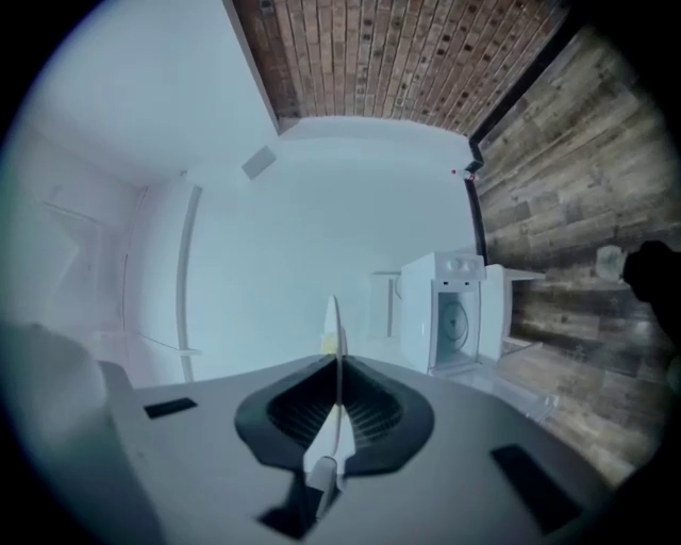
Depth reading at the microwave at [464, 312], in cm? approximately 56.5 cm
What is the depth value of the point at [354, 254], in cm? approximately 87.3 cm
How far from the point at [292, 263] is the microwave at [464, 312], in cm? approximately 87.1 cm
